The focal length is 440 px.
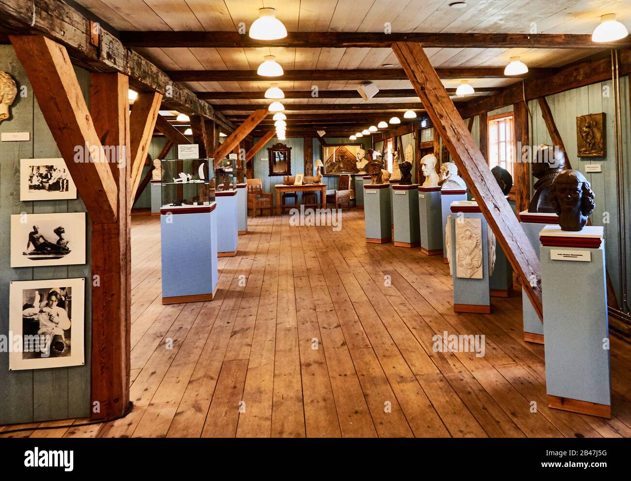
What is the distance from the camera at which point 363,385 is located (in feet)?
10.4

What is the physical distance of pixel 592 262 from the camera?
2715mm

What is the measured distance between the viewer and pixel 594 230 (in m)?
2.90

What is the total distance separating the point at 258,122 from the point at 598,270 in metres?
7.38

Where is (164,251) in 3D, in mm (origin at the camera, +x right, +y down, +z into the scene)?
(-1811, 134, 5262)

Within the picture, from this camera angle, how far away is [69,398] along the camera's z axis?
290 centimetres

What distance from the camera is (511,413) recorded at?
9.00ft

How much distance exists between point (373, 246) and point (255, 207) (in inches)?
285

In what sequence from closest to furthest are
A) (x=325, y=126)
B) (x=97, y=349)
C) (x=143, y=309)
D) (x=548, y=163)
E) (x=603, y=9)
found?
(x=97, y=349) → (x=603, y=9) → (x=548, y=163) → (x=143, y=309) → (x=325, y=126)

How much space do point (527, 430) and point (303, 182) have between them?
42.1 ft

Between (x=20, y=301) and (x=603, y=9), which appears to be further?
(x=603, y=9)

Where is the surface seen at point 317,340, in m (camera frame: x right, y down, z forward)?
(0.02, 0.92, 4.08)

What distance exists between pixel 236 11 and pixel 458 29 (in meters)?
1.91

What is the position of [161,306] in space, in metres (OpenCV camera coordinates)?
(-1.84, 0.79, 5.23)

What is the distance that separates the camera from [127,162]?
10.2 ft

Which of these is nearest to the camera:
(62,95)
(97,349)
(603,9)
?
(62,95)

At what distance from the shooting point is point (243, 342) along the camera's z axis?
4.07 meters

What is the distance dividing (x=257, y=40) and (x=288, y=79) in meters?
1.91

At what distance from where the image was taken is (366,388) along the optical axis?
3143 mm

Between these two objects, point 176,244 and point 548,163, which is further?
point 176,244

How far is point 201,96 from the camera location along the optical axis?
24.1 feet

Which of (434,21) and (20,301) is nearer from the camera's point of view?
(20,301)

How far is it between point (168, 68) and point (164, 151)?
11813 millimetres
